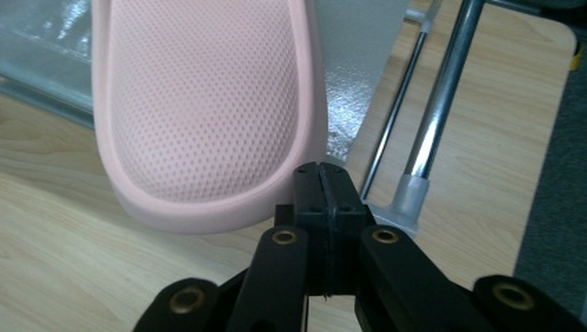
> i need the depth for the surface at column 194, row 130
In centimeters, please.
13.8 centimeters
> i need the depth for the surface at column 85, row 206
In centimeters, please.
33.0 centimeters
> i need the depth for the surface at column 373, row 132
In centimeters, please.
32.3 centimeters
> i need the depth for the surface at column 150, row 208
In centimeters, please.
13.0 centimeters
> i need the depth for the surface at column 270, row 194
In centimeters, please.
11.7 centimeters
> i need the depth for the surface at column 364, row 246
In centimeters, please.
6.8 centimeters
